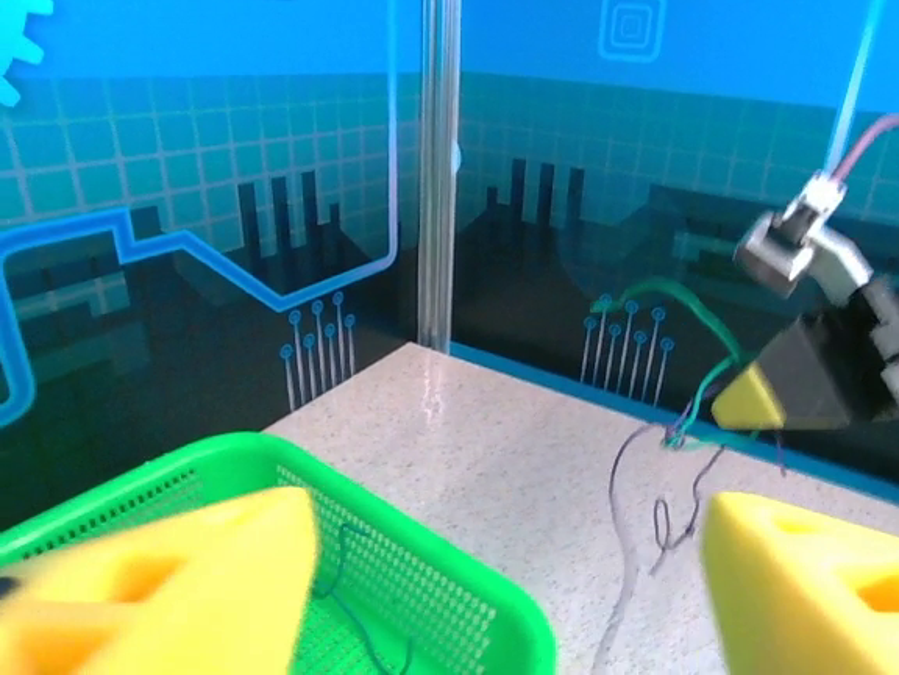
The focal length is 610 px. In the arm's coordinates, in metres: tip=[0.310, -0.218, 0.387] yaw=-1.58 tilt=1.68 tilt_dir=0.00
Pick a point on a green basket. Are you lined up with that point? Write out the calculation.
Green basket: at (417, 600)
Going straight down, the gripper lands: below the image
Offset right in the image ≈ -0.056 m
Offset up in the image ≈ 0.270 m
Image right, in the arm's axes = (cos(yaw), sin(yaw)) = (cos(-1.58), sin(-1.58)) = (-0.009, -1.000)
Image up, in the arm's axes = (-sin(yaw), cos(yaw)) = (1.000, -0.009)
Move = offset right · image right + offset up · image up = -0.056 · (-0.009, -1.000) + 0.270 · (1.000, -0.009) = (0.271, 0.054) m
New position = tip + move = (0.310, -0.218) + (0.271, 0.054) = (0.581, -0.164) m
Distance to move = √(0.271² + 0.054²) = 0.276 m
Lined up (within 0.02 m)? 0.276 ≥ 0.02, so no
